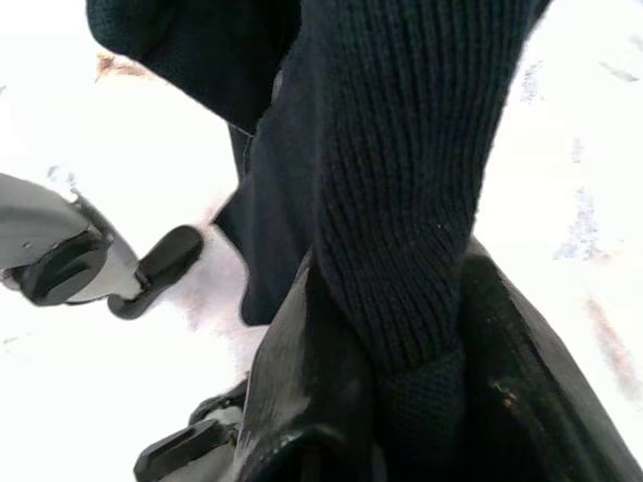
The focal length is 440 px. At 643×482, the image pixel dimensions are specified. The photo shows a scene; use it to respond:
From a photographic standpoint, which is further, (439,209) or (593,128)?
(593,128)

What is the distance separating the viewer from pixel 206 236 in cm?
73.6

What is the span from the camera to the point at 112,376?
0.705 meters

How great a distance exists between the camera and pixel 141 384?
0.703 metres

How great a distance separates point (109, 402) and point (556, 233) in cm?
78.2

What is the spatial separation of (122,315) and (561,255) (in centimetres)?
71.7

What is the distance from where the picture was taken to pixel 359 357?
2.27 inches

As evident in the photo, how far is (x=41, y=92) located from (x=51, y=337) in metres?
0.422

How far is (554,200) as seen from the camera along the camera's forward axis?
739 millimetres

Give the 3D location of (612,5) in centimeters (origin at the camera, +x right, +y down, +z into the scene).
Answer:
(53.2, -43.0, 79.3)

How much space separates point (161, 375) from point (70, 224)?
0.421 meters

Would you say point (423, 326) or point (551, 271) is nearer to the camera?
point (423, 326)

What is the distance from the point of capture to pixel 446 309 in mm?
59

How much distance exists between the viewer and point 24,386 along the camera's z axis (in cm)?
70.7

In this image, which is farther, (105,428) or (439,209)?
(105,428)

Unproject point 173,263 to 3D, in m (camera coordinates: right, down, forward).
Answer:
(-0.225, 0.033, 0.665)

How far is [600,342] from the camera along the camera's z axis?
2.346 feet

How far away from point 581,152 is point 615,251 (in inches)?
6.91

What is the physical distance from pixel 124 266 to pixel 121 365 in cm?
29.5

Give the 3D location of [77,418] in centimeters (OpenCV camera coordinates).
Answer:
(-39.0, 28.4, 69.9)

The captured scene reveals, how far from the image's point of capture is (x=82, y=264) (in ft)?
1.259
